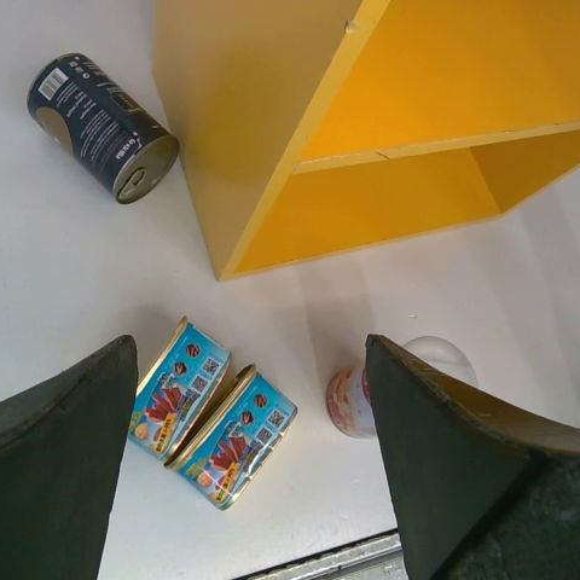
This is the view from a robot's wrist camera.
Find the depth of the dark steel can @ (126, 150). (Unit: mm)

369 mm

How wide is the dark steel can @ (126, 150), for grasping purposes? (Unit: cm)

6.5 cm

